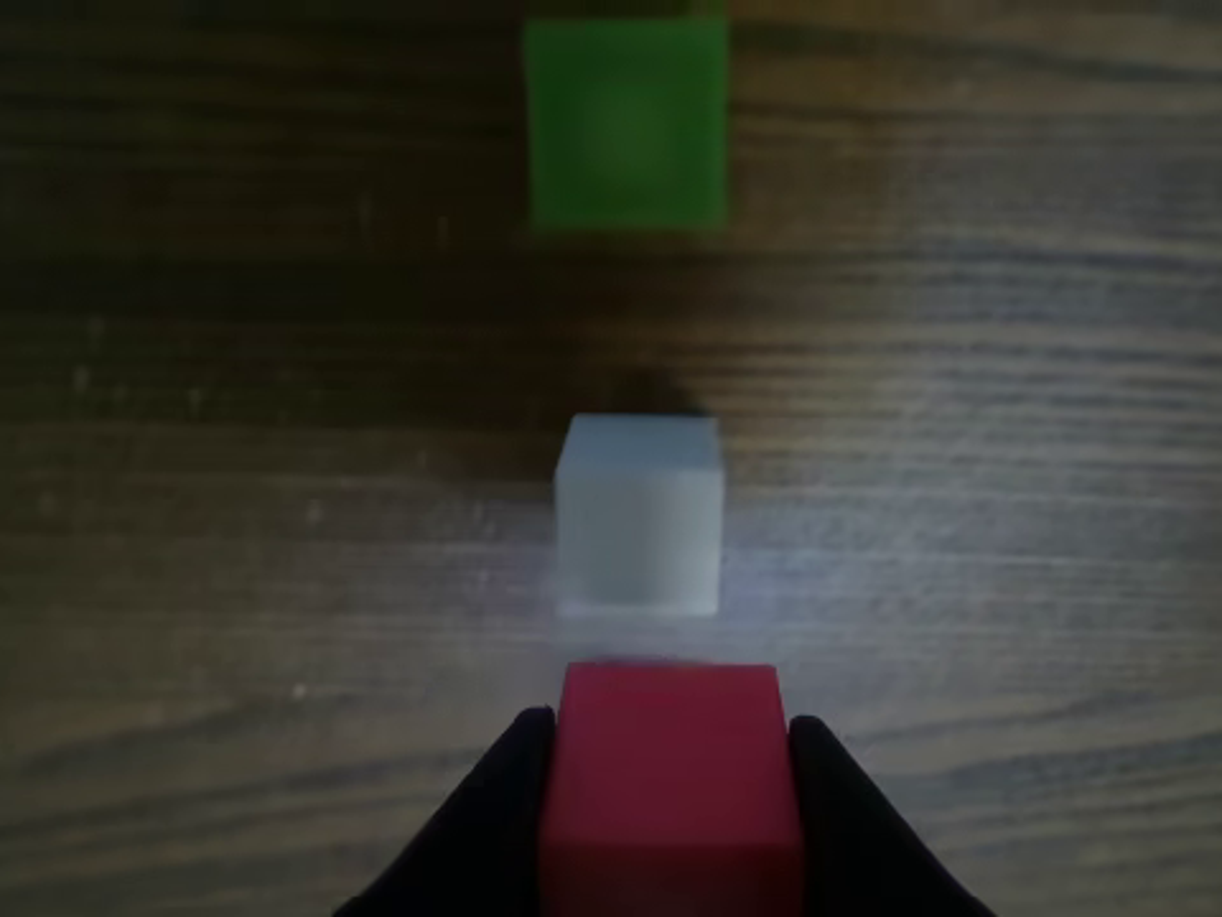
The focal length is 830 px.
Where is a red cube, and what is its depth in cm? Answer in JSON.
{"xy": [670, 775], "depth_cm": 8.6}
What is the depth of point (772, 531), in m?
0.16
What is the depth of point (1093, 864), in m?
0.19
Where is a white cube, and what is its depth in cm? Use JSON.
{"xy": [645, 513], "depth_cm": 13.5}
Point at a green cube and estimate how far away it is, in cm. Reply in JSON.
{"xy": [622, 118], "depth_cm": 10.9}
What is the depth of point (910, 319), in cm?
14.6
